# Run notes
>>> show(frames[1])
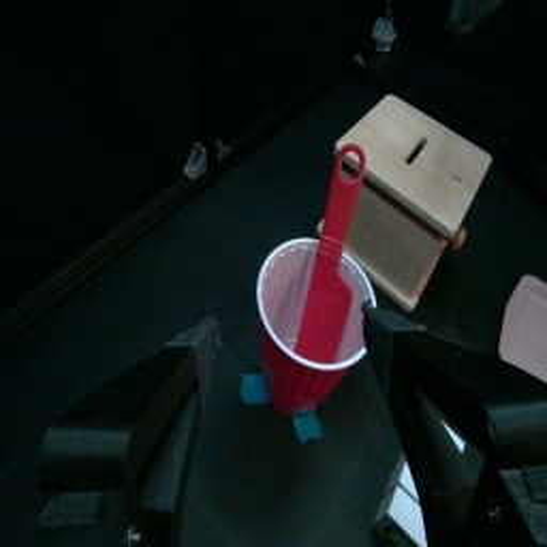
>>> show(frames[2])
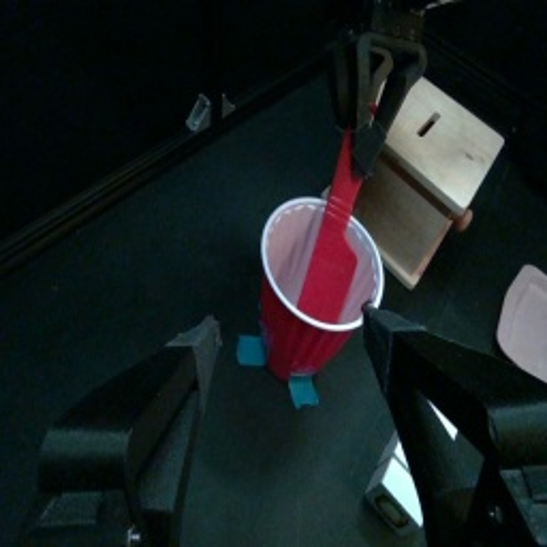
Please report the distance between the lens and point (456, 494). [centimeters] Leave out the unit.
10.1
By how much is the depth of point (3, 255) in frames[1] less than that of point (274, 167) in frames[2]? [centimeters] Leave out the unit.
14.5
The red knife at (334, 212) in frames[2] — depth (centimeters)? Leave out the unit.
28.2
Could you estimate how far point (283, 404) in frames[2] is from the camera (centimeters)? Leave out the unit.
31.2
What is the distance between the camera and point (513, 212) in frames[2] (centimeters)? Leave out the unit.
50.5
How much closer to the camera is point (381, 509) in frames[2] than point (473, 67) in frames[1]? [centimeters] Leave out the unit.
43.9
